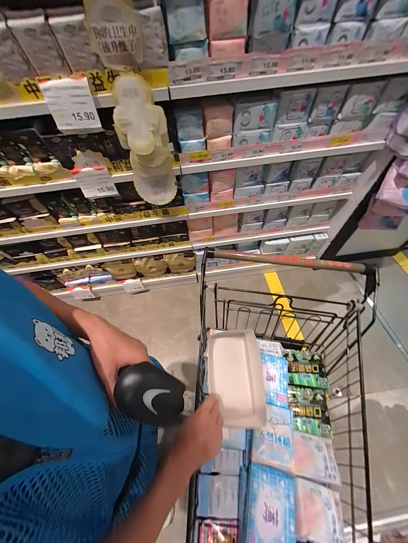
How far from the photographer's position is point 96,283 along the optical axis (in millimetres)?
1464

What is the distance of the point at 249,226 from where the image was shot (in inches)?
48.30

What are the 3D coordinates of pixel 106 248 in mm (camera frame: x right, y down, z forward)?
(-622, -146, 1222)

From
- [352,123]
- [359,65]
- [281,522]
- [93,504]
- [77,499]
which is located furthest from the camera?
[352,123]

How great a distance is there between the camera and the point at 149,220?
105.8cm

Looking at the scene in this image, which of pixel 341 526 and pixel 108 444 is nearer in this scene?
pixel 108 444

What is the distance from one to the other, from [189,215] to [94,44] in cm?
66.3

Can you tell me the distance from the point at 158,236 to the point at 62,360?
1035 millimetres

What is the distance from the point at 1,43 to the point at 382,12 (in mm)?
1057

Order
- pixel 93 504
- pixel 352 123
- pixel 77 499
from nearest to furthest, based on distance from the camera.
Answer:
pixel 77 499 → pixel 93 504 → pixel 352 123

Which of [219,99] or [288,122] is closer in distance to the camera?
[219,99]

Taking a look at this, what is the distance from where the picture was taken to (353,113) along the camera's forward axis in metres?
0.77

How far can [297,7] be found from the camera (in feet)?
1.67

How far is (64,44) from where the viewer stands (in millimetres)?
523

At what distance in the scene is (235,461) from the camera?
0.51 metres

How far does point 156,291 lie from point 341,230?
1425 mm

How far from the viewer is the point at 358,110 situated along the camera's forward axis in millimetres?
753

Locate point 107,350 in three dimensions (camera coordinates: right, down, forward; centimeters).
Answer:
(-14.5, 11.9, 28.8)

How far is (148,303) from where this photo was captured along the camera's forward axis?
61.98 inches

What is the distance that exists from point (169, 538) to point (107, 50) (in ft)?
6.02

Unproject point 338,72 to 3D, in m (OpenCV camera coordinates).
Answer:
(0.451, -0.669, 0.646)

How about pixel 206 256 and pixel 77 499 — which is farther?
pixel 206 256

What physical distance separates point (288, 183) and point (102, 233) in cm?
106.7
